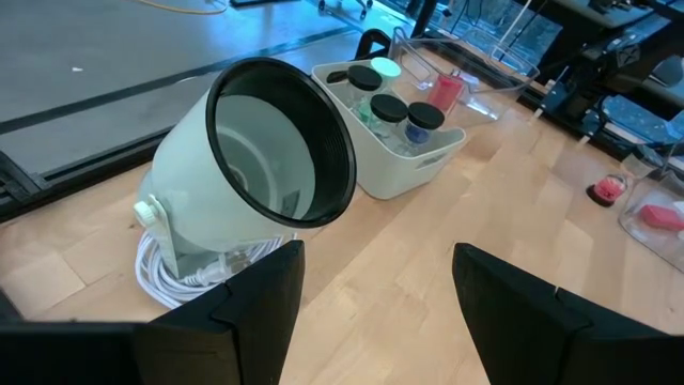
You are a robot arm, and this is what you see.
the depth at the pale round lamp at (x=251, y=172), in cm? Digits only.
29.6
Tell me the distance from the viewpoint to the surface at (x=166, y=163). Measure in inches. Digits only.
8.5
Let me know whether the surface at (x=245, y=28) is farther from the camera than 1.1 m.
yep
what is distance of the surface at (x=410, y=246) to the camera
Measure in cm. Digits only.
40.5
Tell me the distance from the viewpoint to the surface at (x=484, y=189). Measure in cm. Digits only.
51.6
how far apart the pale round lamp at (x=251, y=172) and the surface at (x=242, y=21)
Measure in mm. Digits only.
2564
